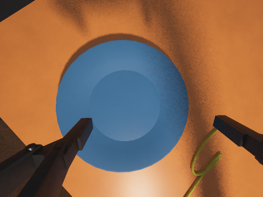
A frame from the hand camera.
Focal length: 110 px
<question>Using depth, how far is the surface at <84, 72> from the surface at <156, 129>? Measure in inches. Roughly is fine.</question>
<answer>~7 in</answer>
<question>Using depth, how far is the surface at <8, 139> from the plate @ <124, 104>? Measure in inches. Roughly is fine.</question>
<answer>~25 in</answer>
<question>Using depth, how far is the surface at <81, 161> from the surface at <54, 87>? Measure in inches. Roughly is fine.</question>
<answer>~6 in</answer>
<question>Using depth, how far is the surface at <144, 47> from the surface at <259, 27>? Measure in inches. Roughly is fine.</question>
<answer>~12 in</answer>
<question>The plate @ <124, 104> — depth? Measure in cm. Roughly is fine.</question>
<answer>~24 cm</answer>
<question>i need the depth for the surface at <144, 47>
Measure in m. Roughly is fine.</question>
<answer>~0.23 m</answer>
